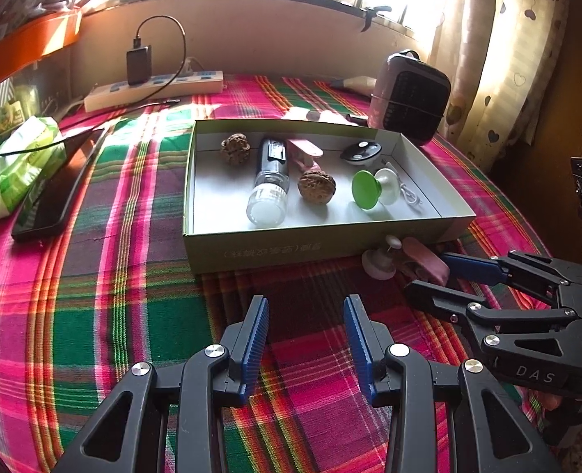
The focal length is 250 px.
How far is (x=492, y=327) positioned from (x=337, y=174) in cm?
19.4

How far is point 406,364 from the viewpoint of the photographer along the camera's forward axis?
0.067 m

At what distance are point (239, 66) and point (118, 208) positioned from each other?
0.463m

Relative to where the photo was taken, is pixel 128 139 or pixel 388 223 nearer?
pixel 388 223

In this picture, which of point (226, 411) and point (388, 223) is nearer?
point (226, 411)

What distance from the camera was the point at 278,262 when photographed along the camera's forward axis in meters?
0.157

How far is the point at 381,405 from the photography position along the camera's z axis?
63mm

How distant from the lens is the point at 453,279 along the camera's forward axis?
18.2 centimetres

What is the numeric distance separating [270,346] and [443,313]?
0.098 meters

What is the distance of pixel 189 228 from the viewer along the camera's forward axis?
14.2cm

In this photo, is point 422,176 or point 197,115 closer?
point 422,176

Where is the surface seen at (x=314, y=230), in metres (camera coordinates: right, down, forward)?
(0.013, -0.003, 0.142)

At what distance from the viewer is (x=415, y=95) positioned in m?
0.278

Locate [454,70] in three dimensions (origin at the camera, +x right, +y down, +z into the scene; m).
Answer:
(0.367, -0.385, 0.396)

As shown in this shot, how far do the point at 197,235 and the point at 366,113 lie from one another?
1.371 feet

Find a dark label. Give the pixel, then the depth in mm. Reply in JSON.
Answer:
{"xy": [276, 151], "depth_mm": 214}

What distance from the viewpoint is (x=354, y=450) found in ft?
0.305

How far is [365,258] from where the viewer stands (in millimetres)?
169
